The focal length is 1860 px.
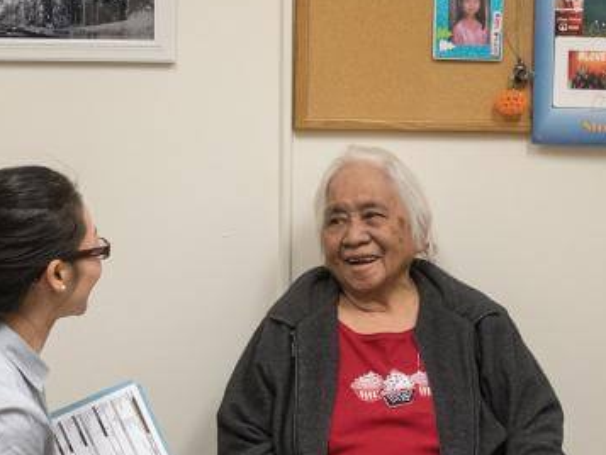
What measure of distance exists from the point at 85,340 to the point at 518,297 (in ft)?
2.71

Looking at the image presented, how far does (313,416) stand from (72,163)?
662mm

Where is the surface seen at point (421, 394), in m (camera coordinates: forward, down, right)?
(3.20, 0.29, 0.20)

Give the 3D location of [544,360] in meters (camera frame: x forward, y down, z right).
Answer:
(3.59, 0.26, 0.46)

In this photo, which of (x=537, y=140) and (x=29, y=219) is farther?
(x=537, y=140)

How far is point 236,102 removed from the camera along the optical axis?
11.2 feet

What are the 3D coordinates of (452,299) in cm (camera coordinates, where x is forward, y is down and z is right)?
(328, 13, 26)

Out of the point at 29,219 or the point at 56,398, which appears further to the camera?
the point at 56,398

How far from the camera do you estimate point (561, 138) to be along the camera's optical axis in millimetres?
3502

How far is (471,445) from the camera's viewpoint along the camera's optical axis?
3153mm

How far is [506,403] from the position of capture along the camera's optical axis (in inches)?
127

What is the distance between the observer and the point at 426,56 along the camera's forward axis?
136 inches

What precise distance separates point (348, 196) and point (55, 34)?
0.61 m

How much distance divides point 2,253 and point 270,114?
1.02m

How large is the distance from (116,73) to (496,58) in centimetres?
70

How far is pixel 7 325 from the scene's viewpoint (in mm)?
2550

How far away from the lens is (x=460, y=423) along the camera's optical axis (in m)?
3.17

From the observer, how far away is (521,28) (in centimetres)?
348

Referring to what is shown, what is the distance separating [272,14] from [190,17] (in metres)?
0.15

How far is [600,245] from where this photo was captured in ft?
11.7
